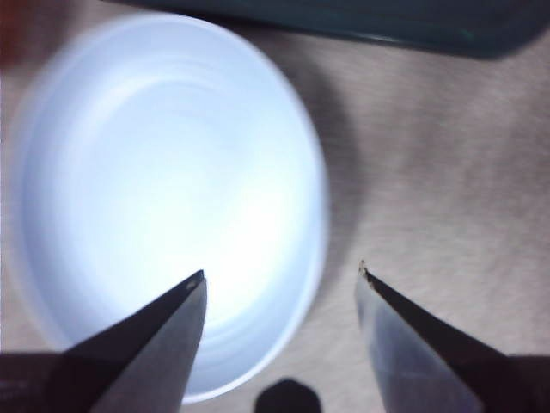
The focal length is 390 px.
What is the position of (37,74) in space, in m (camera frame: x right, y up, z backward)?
(-0.164, 0.088, -0.261)

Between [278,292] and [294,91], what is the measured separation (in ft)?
0.344

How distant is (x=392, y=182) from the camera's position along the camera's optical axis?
7.24 inches

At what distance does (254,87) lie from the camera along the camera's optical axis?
0.196m

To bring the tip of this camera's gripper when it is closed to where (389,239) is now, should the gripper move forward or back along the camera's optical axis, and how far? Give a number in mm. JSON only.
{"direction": "forward", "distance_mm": 63}

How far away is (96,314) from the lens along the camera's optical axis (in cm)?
25.0

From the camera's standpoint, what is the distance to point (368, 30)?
0.180 metres

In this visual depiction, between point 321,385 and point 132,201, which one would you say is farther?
point 132,201

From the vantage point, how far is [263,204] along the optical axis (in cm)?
20.7

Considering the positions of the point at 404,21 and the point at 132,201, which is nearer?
the point at 404,21

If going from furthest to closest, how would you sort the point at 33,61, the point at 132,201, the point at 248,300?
1. the point at 33,61
2. the point at 132,201
3. the point at 248,300

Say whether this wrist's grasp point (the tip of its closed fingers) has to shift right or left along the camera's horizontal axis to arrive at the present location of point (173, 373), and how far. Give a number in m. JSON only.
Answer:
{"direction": "left", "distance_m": 0.029}

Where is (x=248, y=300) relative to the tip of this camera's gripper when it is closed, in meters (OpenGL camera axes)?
(-0.019, -0.023, -0.091)

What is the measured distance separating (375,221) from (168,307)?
0.116 metres

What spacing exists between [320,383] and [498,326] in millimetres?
91

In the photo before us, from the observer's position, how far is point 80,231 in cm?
25.4

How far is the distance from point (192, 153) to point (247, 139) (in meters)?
0.036

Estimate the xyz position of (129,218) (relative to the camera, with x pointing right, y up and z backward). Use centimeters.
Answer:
(-9.4, -0.8, -23.9)

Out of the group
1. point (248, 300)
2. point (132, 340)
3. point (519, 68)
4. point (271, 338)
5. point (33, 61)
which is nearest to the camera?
point (132, 340)

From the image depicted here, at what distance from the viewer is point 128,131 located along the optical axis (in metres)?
0.237

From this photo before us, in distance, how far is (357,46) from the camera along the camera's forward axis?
0.614 feet

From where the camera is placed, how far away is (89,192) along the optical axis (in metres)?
0.250

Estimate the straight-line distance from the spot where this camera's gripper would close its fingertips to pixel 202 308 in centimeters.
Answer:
2.6

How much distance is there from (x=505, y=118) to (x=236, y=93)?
0.129 metres

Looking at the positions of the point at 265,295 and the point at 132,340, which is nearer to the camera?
the point at 132,340

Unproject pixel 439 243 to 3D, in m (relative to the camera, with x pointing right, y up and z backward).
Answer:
(0.072, -0.018, -0.178)

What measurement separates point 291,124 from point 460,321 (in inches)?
4.75
